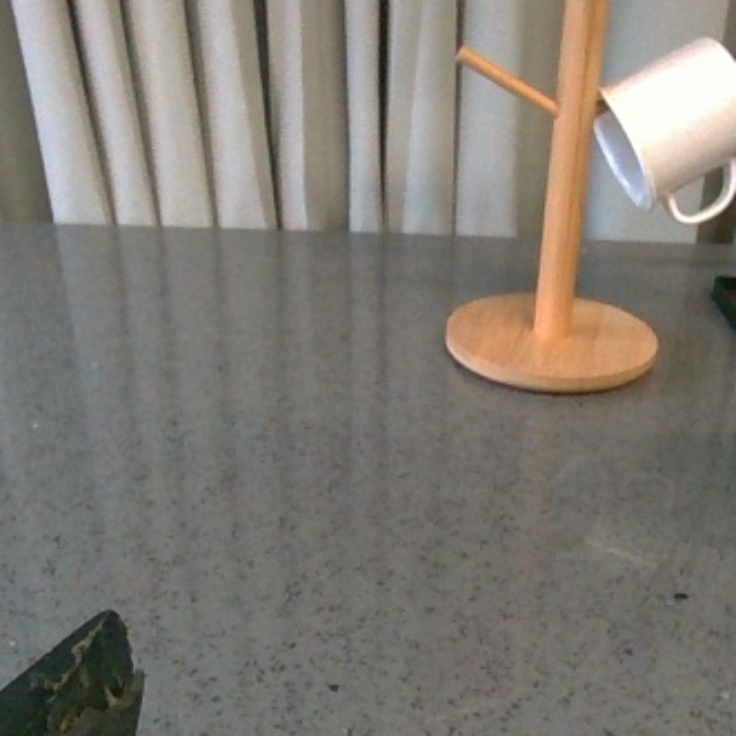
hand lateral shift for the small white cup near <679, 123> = right by 0.13 m
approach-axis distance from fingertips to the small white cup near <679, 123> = 0.40 m
